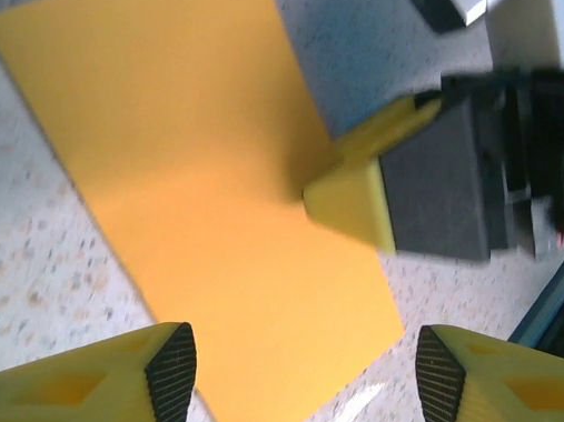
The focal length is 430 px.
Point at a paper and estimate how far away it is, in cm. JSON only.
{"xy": [188, 132], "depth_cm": 17.1}
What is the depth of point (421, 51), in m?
0.284
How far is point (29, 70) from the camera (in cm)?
13.9
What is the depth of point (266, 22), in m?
0.192
